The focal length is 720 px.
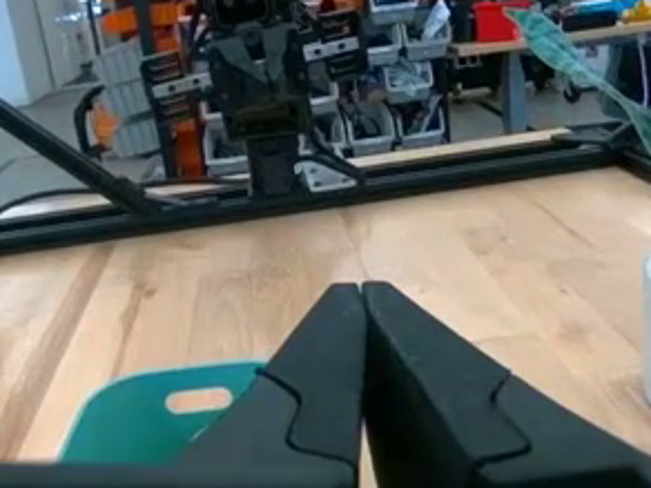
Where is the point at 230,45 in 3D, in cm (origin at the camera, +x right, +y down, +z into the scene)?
(-7.5, -15.7, 55.8)

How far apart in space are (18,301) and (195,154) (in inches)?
82.88

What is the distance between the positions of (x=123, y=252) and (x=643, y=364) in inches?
18.64

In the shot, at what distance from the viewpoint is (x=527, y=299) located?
51.4 cm

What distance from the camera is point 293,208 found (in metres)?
0.74

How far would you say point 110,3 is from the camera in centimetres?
258.4

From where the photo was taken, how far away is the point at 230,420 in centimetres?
6.5

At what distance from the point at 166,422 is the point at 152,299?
0.23 meters

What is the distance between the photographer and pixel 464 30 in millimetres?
2277

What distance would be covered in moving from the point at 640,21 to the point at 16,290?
216.8 centimetres

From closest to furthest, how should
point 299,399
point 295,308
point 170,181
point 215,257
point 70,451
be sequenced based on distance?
1. point 299,399
2. point 70,451
3. point 295,308
4. point 215,257
5. point 170,181

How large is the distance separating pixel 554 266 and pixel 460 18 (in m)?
1.87

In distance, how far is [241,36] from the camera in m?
0.56

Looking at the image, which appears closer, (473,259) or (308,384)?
(308,384)

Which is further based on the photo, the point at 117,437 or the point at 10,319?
the point at 10,319

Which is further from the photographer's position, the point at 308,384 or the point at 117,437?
the point at 117,437

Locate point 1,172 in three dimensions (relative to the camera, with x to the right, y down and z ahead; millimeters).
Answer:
(-1636, -360, 3547)

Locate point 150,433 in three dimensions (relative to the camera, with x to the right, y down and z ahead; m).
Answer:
(-0.088, 0.094, 0.364)

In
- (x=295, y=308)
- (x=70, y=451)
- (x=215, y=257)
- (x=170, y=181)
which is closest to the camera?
(x=70, y=451)

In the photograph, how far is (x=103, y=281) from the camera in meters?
0.63

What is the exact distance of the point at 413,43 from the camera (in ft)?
7.05

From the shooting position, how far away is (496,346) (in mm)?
464

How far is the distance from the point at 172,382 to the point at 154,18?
236.6cm
